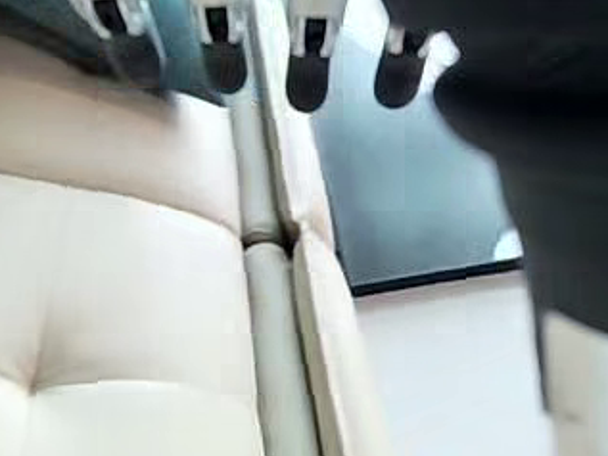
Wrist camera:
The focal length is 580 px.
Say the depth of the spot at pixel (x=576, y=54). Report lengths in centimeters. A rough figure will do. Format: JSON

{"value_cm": 5}

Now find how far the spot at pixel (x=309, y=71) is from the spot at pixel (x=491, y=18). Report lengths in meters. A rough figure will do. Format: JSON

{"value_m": 0.12}

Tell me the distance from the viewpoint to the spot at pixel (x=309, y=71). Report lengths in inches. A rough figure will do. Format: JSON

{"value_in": 7}

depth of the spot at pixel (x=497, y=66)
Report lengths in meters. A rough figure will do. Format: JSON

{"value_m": 0.06}

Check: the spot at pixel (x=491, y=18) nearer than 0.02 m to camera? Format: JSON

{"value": false}

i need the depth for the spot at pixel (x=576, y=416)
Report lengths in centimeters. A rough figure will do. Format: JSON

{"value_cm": 7}

